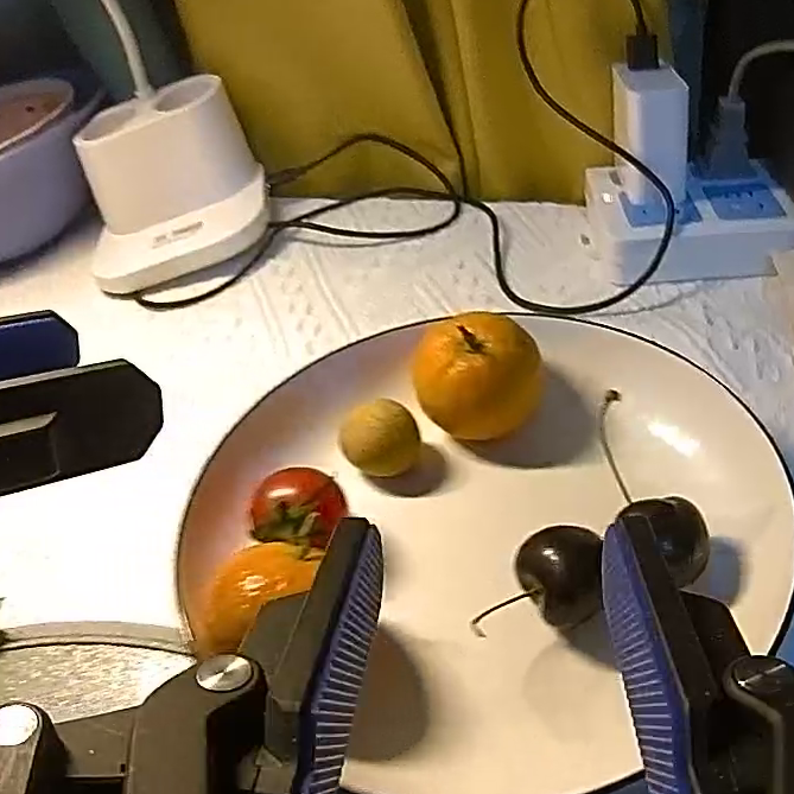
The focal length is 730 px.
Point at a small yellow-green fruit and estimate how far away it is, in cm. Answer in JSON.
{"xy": [379, 438], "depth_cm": 22.6}
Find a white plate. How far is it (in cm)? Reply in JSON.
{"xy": [516, 717], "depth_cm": 16.9}
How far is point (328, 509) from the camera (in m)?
0.20
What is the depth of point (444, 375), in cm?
22.9
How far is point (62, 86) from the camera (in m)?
0.39
